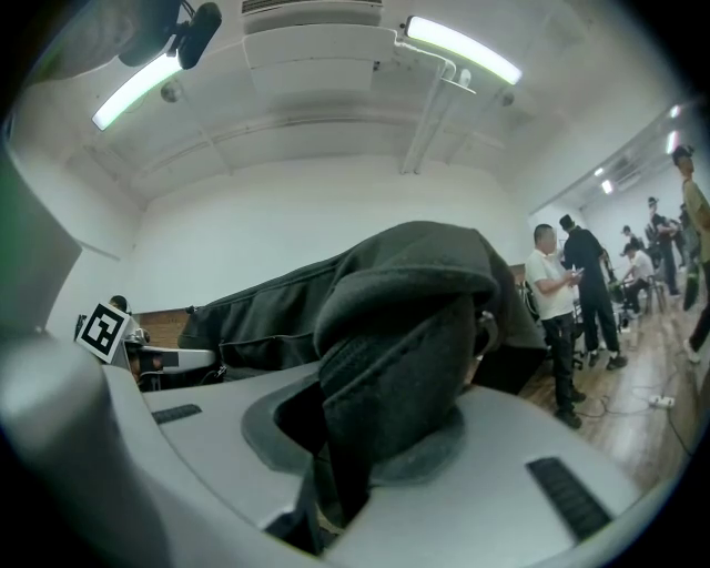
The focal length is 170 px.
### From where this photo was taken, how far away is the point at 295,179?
1.59 m.

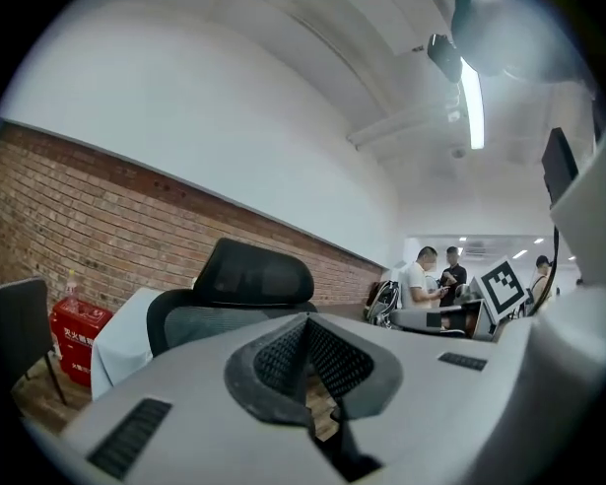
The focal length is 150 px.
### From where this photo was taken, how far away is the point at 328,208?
1.35 m.

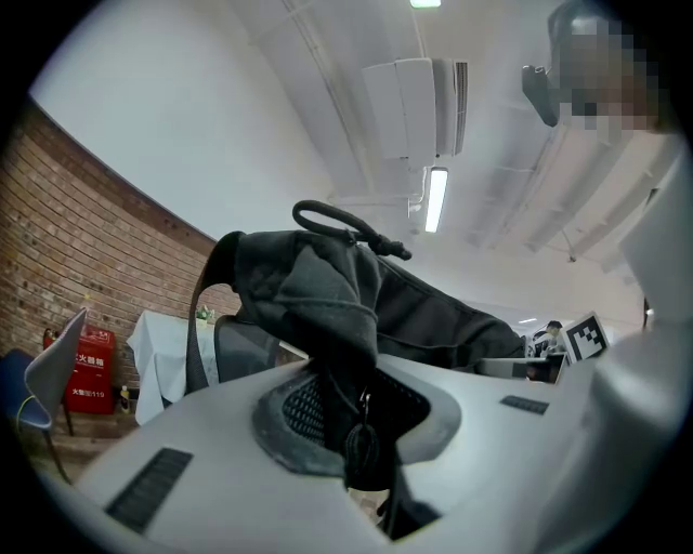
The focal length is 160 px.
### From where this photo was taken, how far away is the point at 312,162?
1.73 m.

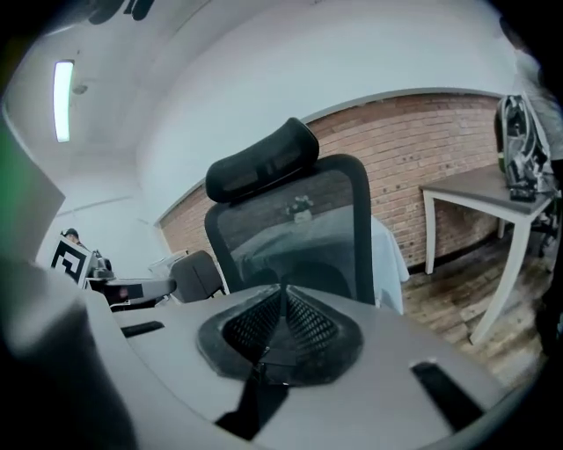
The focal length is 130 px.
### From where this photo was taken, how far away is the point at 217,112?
0.90 m.

